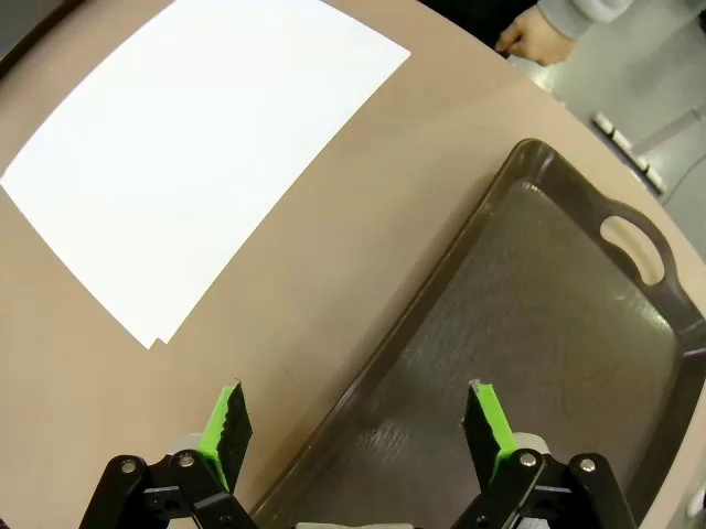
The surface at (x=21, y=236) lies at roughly 22.6 centimeters from the camera.
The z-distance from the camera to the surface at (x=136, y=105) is 25.7 centimeters.
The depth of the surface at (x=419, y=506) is 23.1 centimeters.
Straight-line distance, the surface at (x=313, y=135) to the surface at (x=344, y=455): 21.8 centimeters.
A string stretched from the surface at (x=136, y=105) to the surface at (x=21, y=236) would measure 13.6 centimeters.
